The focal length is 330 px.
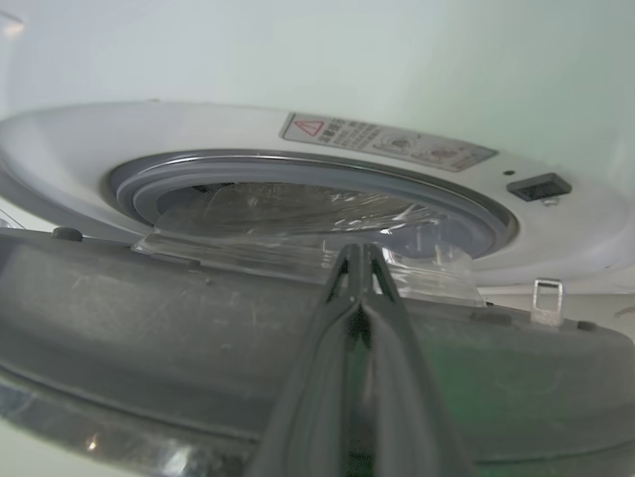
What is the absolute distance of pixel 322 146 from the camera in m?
0.145

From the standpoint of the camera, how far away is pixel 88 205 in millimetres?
297

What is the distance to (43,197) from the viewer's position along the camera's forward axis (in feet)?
0.914

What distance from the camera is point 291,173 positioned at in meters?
0.168

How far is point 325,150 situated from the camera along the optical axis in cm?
15.0

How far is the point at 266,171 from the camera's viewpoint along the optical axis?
6.68 inches

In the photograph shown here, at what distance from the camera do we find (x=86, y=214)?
324 millimetres

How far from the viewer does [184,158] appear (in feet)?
0.581

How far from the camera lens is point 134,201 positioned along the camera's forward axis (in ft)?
0.801
